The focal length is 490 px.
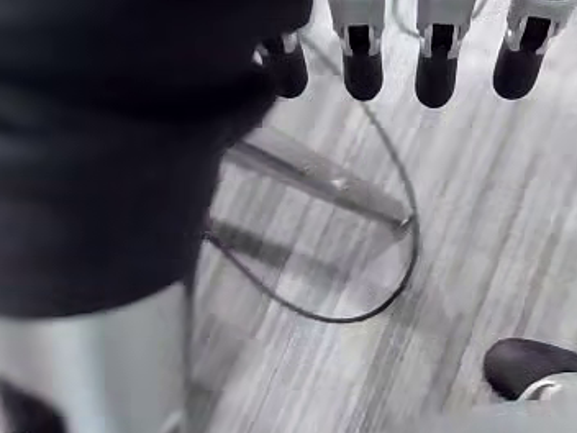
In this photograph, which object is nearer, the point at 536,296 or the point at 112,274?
the point at 112,274

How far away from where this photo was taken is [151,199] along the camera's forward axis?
0.063 meters

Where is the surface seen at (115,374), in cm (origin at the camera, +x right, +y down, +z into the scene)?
(-2.5, 2.3, 8.0)

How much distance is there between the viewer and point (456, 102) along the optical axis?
2.046 feet

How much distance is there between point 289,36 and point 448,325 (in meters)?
0.499

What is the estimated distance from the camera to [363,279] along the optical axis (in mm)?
641

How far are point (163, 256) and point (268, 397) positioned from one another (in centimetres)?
64.0

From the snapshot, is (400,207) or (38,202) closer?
(38,202)

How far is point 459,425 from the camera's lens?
201 millimetres

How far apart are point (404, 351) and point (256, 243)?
0.253m

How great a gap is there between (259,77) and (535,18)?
10.4 centimetres

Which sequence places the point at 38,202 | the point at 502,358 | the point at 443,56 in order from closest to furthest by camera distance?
the point at 38,202
the point at 443,56
the point at 502,358

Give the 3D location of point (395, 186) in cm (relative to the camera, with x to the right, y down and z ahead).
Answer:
(14.3, -4.0, 64.3)

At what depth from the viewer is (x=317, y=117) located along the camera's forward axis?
715mm

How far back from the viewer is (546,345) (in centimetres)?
50.4

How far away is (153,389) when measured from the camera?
0.087 meters

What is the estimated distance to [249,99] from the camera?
0.203 feet

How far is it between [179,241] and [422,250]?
22.48 inches

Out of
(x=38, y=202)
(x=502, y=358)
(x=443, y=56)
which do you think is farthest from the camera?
(x=502, y=358)

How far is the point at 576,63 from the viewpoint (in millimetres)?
557

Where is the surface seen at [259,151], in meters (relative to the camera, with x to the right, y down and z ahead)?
(-0.022, -0.051, 0.390)

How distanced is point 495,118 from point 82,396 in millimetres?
611

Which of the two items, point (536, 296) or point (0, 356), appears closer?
point (0, 356)
